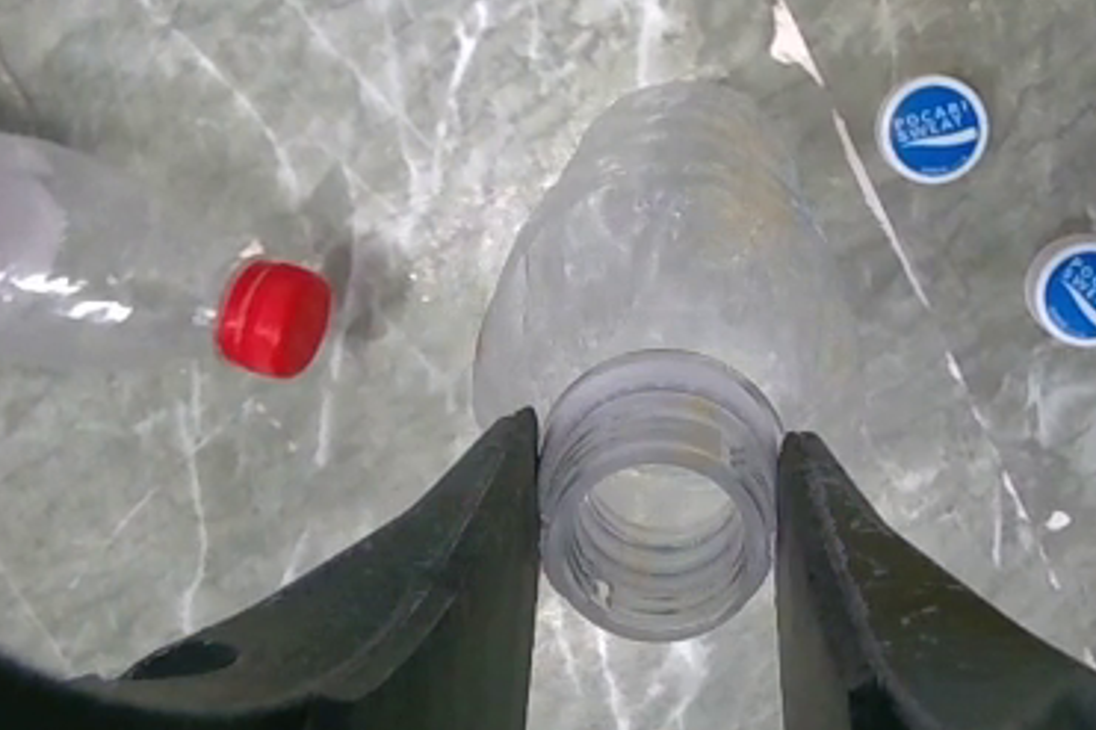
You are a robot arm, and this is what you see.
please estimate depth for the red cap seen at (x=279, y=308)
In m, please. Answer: Approximately 0.314 m.
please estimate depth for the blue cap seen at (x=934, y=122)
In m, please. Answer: Approximately 0.313 m.
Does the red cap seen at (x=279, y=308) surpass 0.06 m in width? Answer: No.
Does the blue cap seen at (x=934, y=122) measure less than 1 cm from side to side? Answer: No.
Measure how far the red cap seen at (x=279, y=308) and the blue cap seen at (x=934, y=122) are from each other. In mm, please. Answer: Approximately 185 mm.
